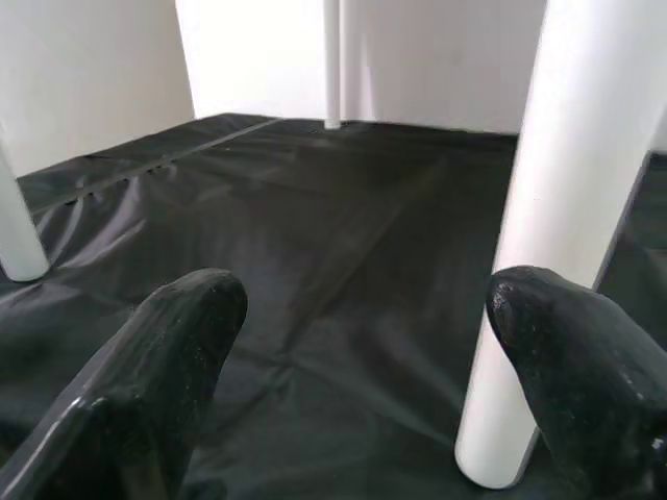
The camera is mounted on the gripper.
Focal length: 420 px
<question>How much farther off is pixel (76, 286) than pixel (516, 336)? (in inches)</question>
<answer>8</answer>
<question>Pixel (268, 479) vs pixel (188, 386): is the first one nearer the camera? Yes or no?</question>
<answer>no</answer>
<question>Next: depth of pixel (125, 288) minus depth of pixel (542, 355). (in inches)</question>
<answer>8</answer>
<question>How much distance separates the camera from pixel (549, 386)? (in inches)</question>
<answer>3</answer>
<question>How far from pixel (268, 479) is pixel (516, 336)? (in inches)</question>
<answer>5</answer>
